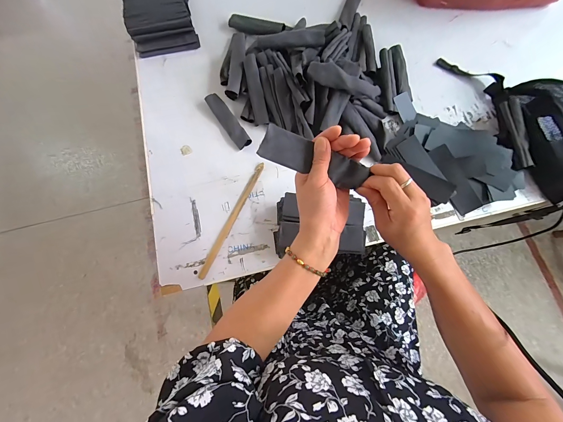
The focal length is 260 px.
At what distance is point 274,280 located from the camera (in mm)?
324

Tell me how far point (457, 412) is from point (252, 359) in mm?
215

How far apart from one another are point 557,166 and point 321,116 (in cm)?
48.6

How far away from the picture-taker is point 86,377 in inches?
46.24

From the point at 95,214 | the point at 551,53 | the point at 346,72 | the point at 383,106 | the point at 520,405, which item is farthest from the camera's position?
the point at 95,214

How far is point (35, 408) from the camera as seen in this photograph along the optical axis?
3.828 ft

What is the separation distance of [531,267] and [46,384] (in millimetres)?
2379

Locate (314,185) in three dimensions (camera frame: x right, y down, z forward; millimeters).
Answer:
(40, -31, 315)

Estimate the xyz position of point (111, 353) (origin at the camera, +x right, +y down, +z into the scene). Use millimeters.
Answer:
(-783, 657, 1173)

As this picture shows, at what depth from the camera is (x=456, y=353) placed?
348mm

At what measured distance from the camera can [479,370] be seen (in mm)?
329

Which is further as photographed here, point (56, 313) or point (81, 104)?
point (81, 104)

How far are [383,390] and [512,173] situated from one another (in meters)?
0.522

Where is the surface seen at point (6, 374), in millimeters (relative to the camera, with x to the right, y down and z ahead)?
(-1291, 766, 1196)

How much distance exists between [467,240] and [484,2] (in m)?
1.059

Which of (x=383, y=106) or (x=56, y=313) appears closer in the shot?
(x=383, y=106)

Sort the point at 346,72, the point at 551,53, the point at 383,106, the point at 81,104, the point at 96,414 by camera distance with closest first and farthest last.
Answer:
the point at 346,72 → the point at 383,106 → the point at 551,53 → the point at 96,414 → the point at 81,104

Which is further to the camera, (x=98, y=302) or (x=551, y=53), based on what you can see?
(x=98, y=302)

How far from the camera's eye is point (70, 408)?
1.157 m

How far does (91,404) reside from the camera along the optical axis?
117.6 cm

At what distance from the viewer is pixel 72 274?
4.132ft

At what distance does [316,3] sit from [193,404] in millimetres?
878

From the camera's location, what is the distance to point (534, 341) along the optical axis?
3.962 feet
